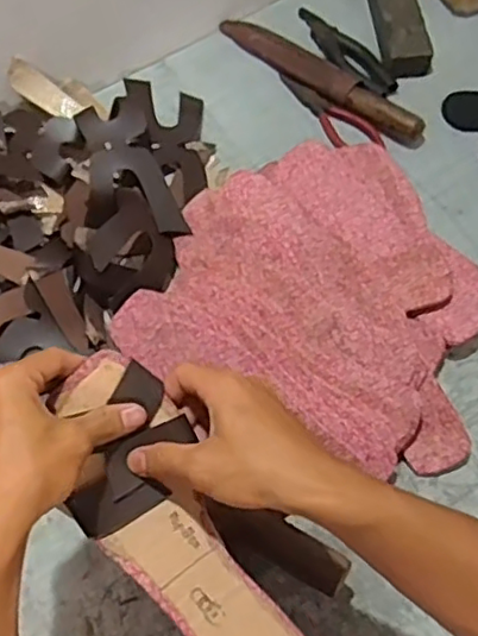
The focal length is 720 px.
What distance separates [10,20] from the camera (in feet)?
2.323

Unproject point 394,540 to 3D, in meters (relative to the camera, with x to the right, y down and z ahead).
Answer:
(0.083, 0.119, 0.380)

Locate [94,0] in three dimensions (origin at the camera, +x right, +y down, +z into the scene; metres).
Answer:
(-0.148, -0.324, 0.743)

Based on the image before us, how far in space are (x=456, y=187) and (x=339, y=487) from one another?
50.8 centimetres

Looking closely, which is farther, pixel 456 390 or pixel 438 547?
pixel 456 390

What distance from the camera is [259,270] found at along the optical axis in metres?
0.674

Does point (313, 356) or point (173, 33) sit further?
point (173, 33)

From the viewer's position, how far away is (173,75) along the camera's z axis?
2.819 feet

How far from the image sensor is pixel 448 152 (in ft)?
2.673

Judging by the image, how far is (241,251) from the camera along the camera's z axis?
2.251ft

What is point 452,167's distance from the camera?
80.8 centimetres

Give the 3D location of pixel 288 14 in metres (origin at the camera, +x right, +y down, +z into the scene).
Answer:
(0.062, -0.385, 0.932)

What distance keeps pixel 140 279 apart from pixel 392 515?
0.385 m

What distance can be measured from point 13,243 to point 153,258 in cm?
13.6

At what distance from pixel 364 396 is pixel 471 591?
273 mm

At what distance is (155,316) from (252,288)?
0.310 feet

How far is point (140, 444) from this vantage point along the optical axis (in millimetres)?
444

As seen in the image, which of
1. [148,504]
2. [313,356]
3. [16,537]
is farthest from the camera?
[313,356]

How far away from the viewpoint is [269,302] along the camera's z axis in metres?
0.663

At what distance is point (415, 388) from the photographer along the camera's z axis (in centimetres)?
64.4

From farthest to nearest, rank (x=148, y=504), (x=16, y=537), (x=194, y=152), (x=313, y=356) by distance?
1. (x=194, y=152)
2. (x=313, y=356)
3. (x=148, y=504)
4. (x=16, y=537)

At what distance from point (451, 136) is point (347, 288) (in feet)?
0.869

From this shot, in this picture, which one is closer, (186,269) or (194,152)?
(186,269)
